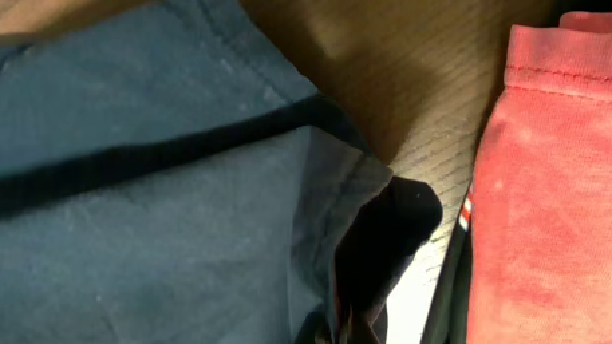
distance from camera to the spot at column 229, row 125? about 17.8 cm
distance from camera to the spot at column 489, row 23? about 14.7 cm
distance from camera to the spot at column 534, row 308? about 14.6 cm
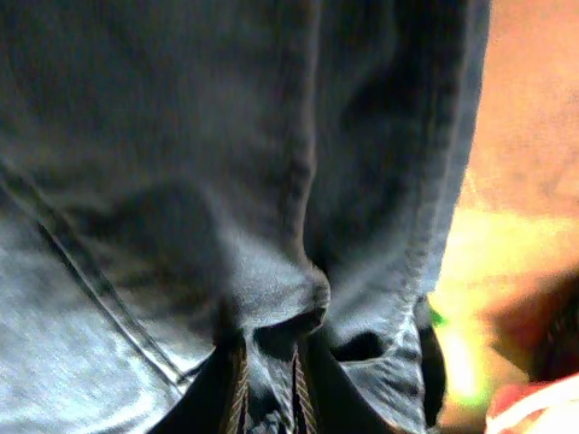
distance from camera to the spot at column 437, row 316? about 11.4 cm
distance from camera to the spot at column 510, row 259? about 9.5 cm
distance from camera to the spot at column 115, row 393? about 12.1 cm
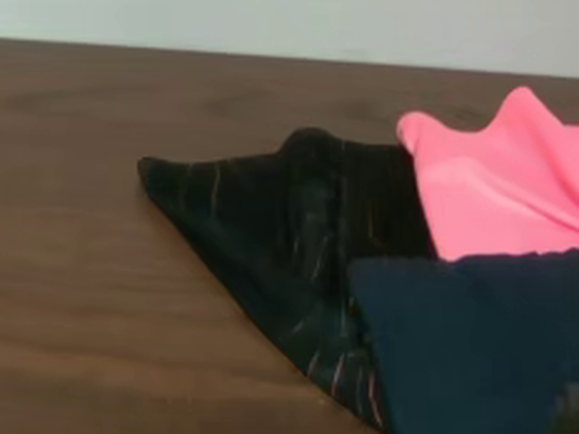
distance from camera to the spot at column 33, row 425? about 30.0 cm
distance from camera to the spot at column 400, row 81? about 60.1 cm
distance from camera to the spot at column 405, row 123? about 51.7 cm
